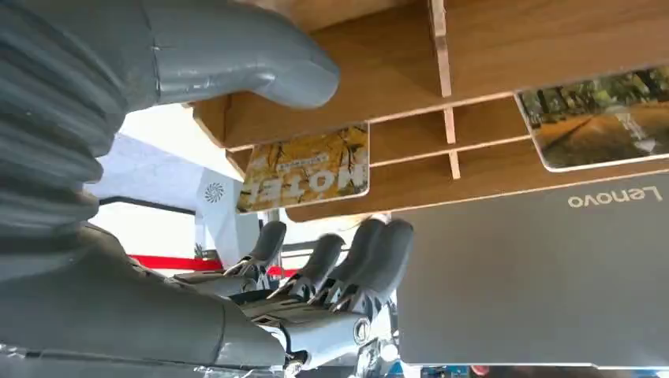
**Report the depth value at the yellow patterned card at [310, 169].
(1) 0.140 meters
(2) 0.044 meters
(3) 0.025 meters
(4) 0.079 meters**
1

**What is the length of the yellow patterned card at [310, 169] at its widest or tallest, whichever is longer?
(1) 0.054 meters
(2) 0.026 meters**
1

